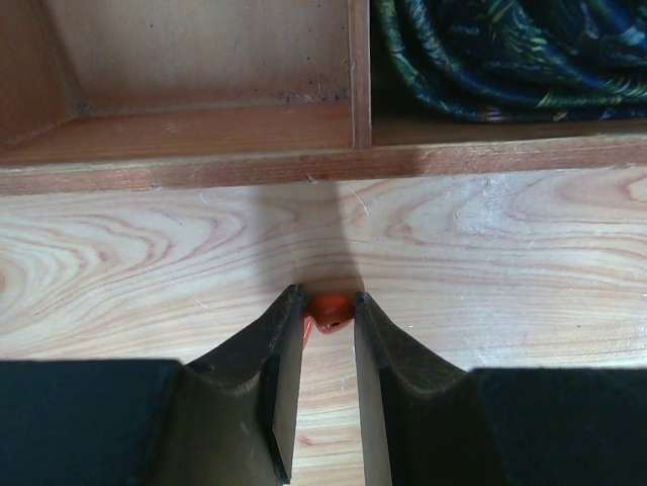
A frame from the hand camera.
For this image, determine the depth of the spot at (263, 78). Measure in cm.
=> 11.1 cm or so.
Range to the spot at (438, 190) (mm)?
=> I'd estimate 128 mm.
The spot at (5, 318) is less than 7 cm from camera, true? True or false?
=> False.
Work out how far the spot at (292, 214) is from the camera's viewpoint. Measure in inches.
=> Approximately 5.3 in.
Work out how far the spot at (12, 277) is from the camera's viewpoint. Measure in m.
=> 0.152 m, roughly.
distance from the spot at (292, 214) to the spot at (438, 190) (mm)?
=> Straight line: 49 mm.
